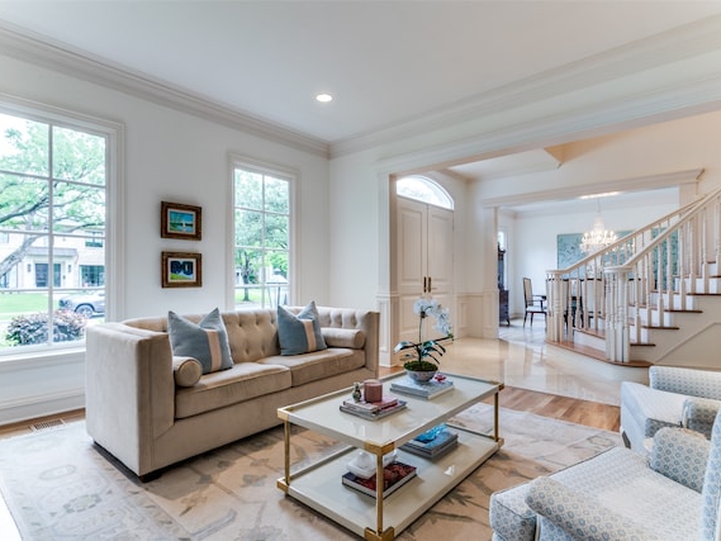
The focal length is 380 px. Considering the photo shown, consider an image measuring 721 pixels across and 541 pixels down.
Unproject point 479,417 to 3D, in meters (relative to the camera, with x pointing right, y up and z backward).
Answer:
(0.95, -1.17, -3.03)

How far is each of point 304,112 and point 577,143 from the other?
4.23 meters

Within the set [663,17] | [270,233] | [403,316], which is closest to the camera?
[663,17]

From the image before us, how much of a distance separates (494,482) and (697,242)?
14.9 feet

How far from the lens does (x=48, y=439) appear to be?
2598 millimetres

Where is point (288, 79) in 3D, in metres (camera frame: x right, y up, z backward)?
(-0.66, 1.75, -3.48)

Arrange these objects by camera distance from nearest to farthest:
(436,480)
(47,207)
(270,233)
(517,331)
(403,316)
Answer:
(436,480)
(47,207)
(270,233)
(403,316)
(517,331)

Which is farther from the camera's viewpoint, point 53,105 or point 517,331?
point 517,331

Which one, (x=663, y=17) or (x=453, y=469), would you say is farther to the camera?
(x=663, y=17)

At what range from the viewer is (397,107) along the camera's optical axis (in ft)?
13.3

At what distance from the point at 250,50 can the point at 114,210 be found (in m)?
1.83

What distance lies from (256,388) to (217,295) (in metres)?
1.81

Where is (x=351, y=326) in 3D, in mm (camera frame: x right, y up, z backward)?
(-86, -541, -3696)

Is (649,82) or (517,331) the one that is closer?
(649,82)

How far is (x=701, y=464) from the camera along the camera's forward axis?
1.31 metres

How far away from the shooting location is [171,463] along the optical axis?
2.17 meters

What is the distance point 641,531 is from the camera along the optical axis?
37.7 inches

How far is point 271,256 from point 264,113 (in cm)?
166

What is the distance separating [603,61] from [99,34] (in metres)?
3.93

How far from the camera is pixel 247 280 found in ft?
14.7

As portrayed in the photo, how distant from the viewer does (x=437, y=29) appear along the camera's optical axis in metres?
2.76

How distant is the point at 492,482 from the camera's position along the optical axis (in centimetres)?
207

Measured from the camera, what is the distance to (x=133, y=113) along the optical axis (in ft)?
11.5
